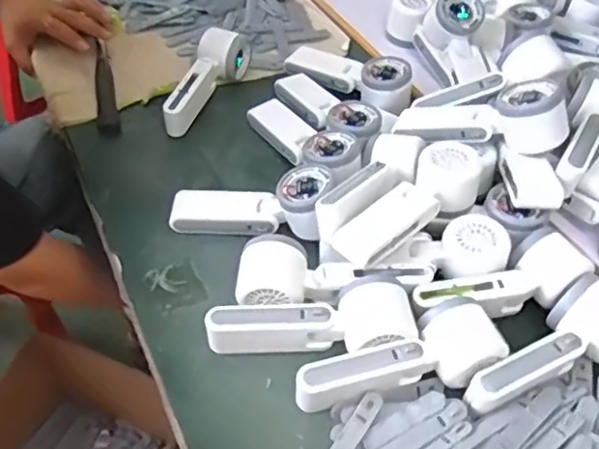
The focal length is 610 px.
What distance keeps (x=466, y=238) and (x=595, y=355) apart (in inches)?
5.42

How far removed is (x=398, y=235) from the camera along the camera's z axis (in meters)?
0.55

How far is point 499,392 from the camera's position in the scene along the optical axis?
0.47m

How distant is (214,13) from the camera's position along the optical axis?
86.2cm

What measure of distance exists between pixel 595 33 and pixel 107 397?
3.306ft

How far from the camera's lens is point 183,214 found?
59.8 cm

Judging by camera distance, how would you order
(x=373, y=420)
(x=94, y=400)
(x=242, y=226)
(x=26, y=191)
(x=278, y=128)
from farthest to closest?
(x=94, y=400)
(x=26, y=191)
(x=278, y=128)
(x=242, y=226)
(x=373, y=420)

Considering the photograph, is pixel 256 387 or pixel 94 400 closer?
pixel 256 387

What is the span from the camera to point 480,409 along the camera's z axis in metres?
0.49

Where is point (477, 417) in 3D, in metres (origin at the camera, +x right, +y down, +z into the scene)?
(0.137, 0.149, 0.489)

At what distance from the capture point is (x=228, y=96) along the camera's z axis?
2.498ft

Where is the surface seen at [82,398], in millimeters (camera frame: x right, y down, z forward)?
(-401, 320, 1136)

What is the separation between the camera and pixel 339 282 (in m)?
0.53

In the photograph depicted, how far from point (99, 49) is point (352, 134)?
0.37m

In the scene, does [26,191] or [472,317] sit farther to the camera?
[26,191]

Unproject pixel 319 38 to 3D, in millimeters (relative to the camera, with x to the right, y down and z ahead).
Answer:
(28, -264, 854)

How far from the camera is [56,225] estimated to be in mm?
869

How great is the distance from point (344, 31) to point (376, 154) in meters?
0.31

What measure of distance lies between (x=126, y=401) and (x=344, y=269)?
788 mm

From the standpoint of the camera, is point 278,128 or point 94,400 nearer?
point 278,128

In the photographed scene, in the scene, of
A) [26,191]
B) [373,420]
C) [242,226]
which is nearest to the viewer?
[373,420]

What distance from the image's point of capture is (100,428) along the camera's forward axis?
1135 mm

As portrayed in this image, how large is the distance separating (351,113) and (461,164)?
149mm
